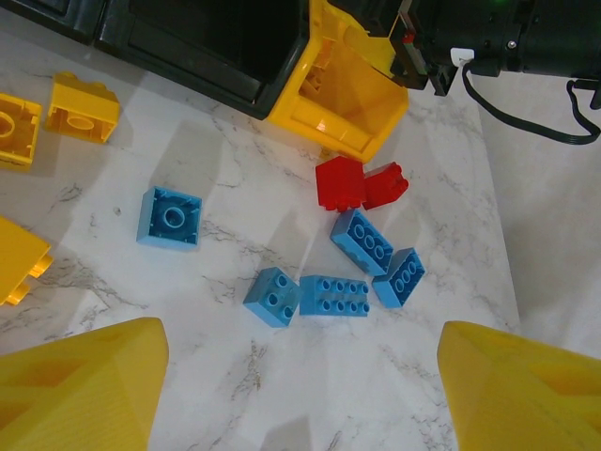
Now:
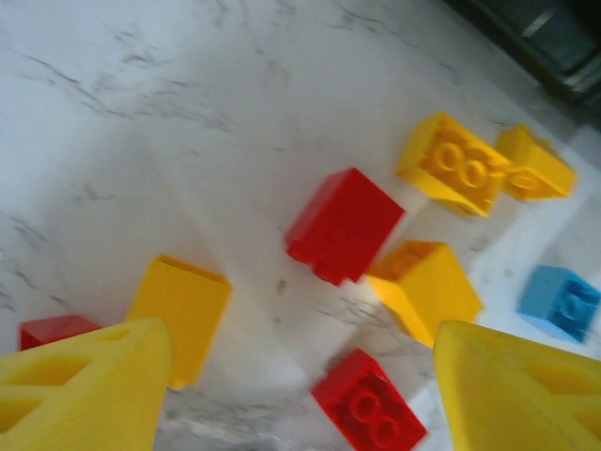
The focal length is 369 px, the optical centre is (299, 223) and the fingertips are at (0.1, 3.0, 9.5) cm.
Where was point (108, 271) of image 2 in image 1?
out of view
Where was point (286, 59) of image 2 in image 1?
out of view
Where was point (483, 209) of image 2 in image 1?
[24, 155]
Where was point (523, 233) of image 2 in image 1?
[120, 171]
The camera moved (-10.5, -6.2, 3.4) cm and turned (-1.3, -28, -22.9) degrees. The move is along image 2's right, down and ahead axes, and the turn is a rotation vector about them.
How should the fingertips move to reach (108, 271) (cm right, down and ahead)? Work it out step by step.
In image 1: out of view, so can't triangulate
Depth ≈ 15.5 cm
Right of the camera = (x − centre x) × depth ÷ focal length = (108 − 299) × 15.5 ÷ 369 = -8.0 cm
Down from the camera = (y − centre y) × depth ÷ focal length = (271 − 223) × 15.5 ÷ 369 = 2.0 cm
Offset = (right, down, depth) − fingertips = (-8.0, 2.0, 15.5) − (0.1, 3.0, 9.5) = (-8.1, -1.0, 6.0) cm
Is that point where the fingertips would close? no
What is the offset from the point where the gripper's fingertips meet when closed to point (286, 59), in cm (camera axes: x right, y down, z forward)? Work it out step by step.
In image 1: out of view, so can't triangulate
Depth ≈ 17.7 cm
Right of the camera = (x − centre x) × depth ÷ focal length = (286 − 299) × 17.7 ÷ 369 = -0.6 cm
Down from the camera = (y − centre y) × depth ÷ focal length = (59 − 223) × 17.7 ÷ 369 = -7.9 cm
Offset = (right, down, depth) − fingertips = (-0.6, -7.9, 17.7) − (0.1, 3.0, 9.5) = (-0.7, -10.9, 8.2) cm
Is that point where the fingertips would close? no
